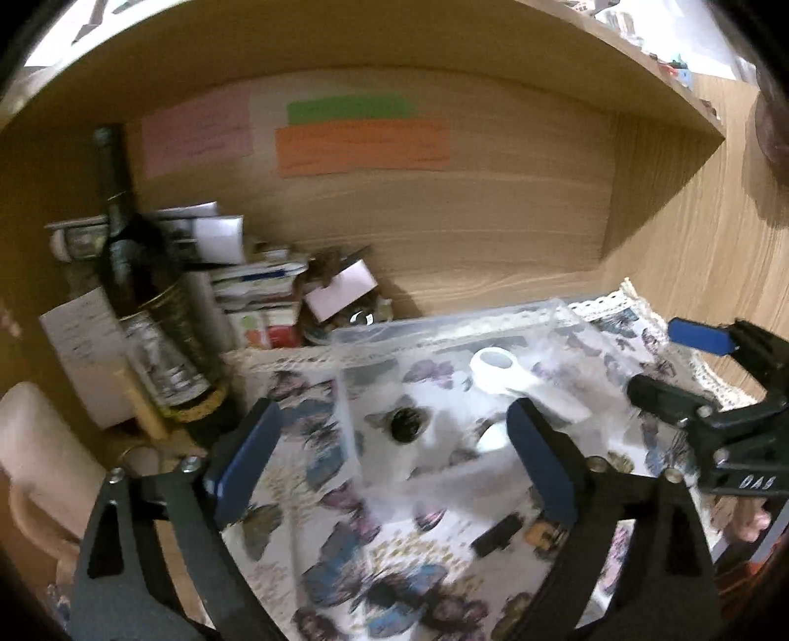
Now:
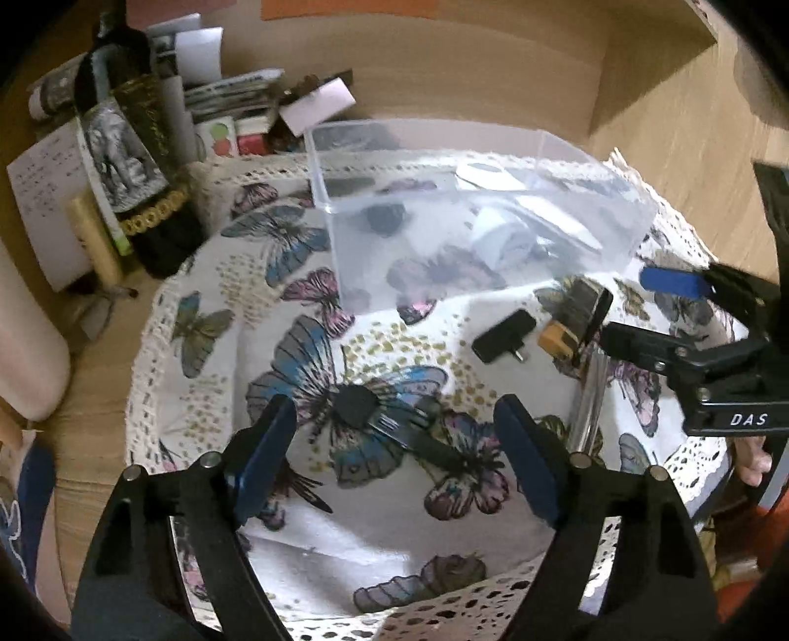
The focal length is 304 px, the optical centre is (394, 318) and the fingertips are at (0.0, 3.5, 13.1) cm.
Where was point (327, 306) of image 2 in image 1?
[358, 513]
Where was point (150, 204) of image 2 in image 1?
[195, 403]
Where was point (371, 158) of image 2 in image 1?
[392, 343]
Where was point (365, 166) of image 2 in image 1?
[387, 351]
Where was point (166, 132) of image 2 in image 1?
[198, 325]
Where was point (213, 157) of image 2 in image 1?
[246, 346]
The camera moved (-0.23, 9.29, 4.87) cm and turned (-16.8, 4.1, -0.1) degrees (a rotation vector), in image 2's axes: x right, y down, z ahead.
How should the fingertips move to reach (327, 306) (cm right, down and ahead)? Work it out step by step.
Match in image 1: (358, 513)
Lens distortion: too large to triangulate
Depth: about 17.4 cm
Right of the camera = (x - centre x) * depth / focal length = (327 - 394) * 17.4 / 304 = -3.8 cm
Down from the camera = (y - centre y) * depth / focal length = (306 - 318) * 17.4 / 304 = -0.7 cm
Offset = (right, down, depth) - fingertips = (-3.8, -0.7, 17.4) - (0.0, 3.5, 13.1) = (-3.8, -4.2, 4.3) cm
Between the fingers? no
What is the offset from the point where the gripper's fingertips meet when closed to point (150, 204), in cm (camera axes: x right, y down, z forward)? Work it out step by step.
Match in image 1: (195, 403)
Lens distortion: too large to triangulate
Depth: about 15.4 cm
Right of the camera: about -17.6 cm
Down from the camera: about -8.2 cm
Offset = (right, down, depth) - fingertips = (-17.6, -8.2, 15.4) - (0.0, 3.5, 13.1) = (-17.6, -11.7, 2.3) cm
Between the fingers? no
